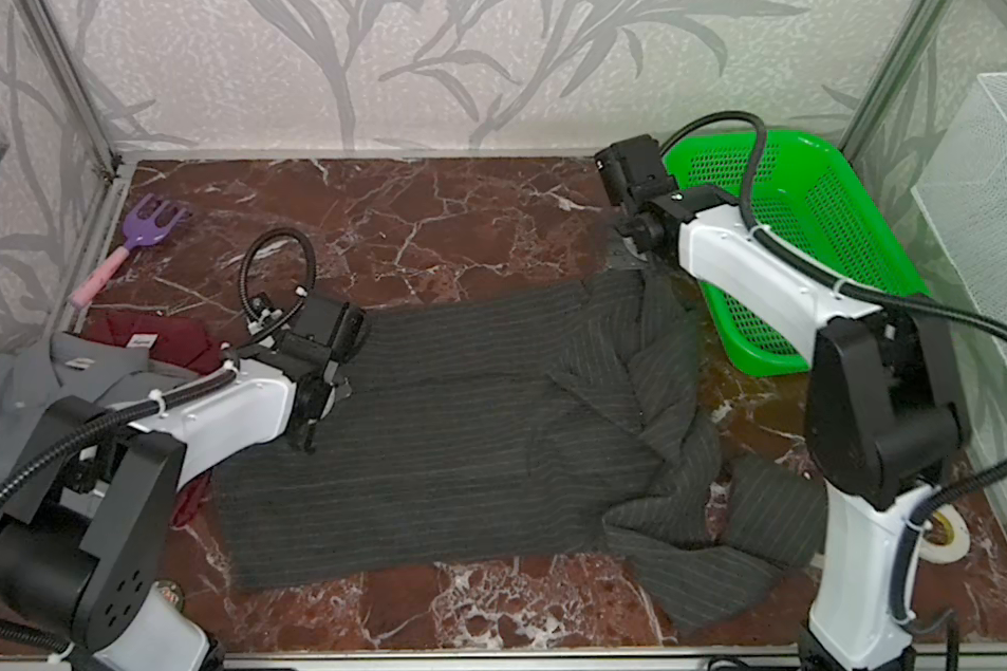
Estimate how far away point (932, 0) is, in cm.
103.8
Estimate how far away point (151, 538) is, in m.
0.481
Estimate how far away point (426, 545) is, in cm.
86.3
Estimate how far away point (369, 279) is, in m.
1.102
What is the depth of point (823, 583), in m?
0.649
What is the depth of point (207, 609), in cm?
82.4
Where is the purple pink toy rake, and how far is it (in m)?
(144, 228), 1.147 m
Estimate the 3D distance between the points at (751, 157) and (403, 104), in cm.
61.5
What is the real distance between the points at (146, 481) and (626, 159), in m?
0.528
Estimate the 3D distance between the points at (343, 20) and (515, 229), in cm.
39.0
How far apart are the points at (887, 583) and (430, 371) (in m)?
0.538
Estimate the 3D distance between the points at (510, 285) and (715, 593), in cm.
45.7
